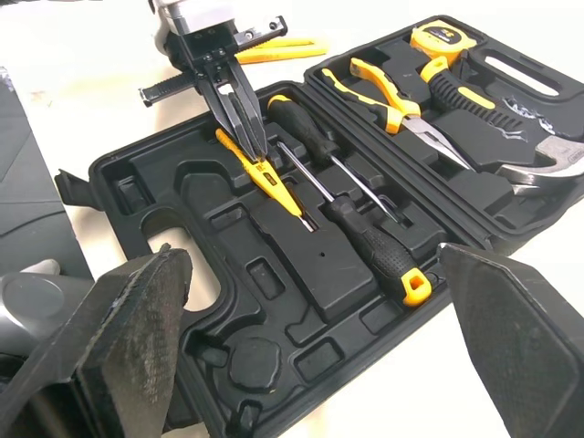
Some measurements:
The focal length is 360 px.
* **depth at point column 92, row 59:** 412 mm
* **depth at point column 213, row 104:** 269 mm
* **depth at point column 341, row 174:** 268 mm
